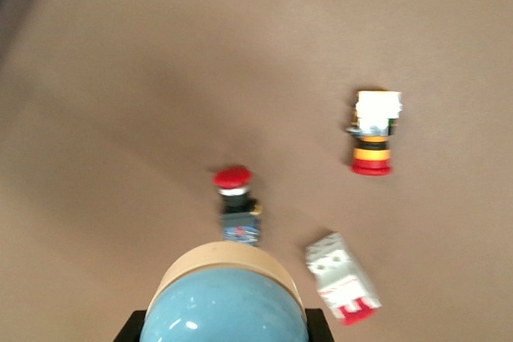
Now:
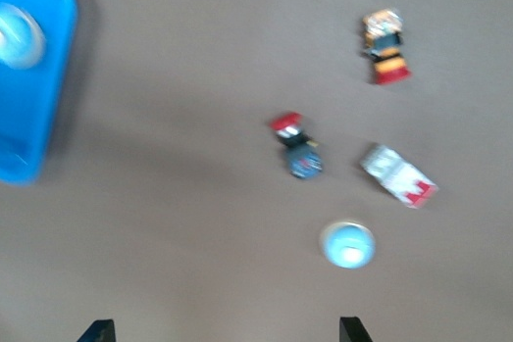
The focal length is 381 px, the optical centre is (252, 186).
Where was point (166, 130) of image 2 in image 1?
[92, 140]
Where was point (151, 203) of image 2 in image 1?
[55, 215]
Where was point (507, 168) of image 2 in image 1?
[464, 300]
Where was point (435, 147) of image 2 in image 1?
[393, 255]
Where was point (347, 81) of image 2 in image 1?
[318, 153]
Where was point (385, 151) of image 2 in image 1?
[336, 248]
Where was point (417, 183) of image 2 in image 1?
[357, 301]
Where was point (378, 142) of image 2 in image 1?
[333, 230]
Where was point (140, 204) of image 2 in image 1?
[43, 212]
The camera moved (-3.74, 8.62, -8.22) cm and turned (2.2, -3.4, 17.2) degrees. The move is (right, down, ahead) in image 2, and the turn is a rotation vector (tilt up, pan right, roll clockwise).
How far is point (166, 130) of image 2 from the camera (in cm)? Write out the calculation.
In image 1: (92, 140)
Lens distortion: small
Without the rotation = (92, 140) rotated by (-2.2, 3.4, -17.2) degrees = (114, 200)
Parallax in y = 200 − 130 = 70 px
Pixels from centre = 200 − 186 = 14 px
Depth = (focal length × move down − pixels from centre × move ahead) ÷ parallax = (381 × 8.62 − 14 × (-8.22)) ÷ 70 = (3284.22 − (-115.08)) ÷ 70 = 3399.3 ÷ 70 = 48.6 cm
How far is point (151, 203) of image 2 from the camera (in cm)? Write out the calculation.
In image 1: (55, 215)
Lens distortion: small
Without the rotation = (55, 215) rotated by (-2.2, 3.4, -17.2) degrees = (100, 281)
Parallax in y = 281 − 203 = 78 px
Pixels from centre = 281 − 186 = 95 px
Depth = (focal length × move down − pixels from centre × move ahead) ÷ parallax = (381 × 8.62 − 95 × (-8.22)) ÷ 78 = (3284.22 − (-780.9)) ÷ 78 = 4065.12 ÷ 78 = 52.1 cm
